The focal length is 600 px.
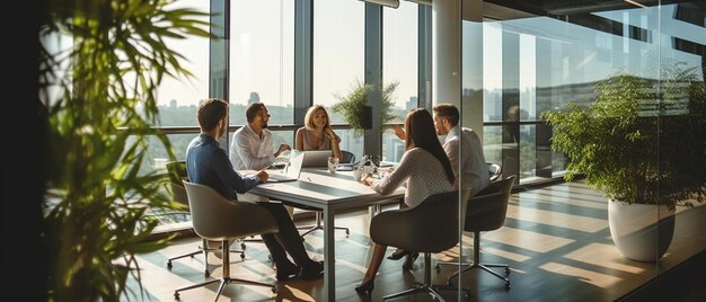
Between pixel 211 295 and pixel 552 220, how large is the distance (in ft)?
7.35

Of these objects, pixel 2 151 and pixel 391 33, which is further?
pixel 391 33

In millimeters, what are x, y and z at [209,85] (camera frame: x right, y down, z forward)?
(-692, -317, 2891)

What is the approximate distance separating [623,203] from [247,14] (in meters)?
3.87

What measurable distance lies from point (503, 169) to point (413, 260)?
29.2 inches

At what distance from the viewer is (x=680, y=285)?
4.73 m

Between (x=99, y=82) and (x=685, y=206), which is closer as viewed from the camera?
(x=99, y=82)

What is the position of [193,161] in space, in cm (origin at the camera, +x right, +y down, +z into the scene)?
(-103, 7, 389)

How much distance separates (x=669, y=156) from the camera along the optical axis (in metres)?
4.67

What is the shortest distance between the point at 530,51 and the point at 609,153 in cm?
110

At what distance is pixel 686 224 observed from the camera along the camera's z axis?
494 centimetres

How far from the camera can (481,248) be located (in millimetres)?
3346

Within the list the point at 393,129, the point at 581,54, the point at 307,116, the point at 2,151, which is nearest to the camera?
the point at 2,151

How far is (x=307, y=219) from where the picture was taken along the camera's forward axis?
6.68m

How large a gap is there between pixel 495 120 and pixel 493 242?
688mm

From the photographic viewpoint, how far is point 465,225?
3248 mm

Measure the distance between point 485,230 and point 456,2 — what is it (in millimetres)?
1261

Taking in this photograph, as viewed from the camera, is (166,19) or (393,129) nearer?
(166,19)

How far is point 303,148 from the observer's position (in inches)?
242

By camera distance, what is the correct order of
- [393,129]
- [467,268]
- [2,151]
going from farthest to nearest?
[393,129], [467,268], [2,151]

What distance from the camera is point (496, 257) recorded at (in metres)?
3.44

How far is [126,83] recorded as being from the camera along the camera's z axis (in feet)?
5.11

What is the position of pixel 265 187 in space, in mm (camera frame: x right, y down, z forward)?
(-607, 255, 4172)
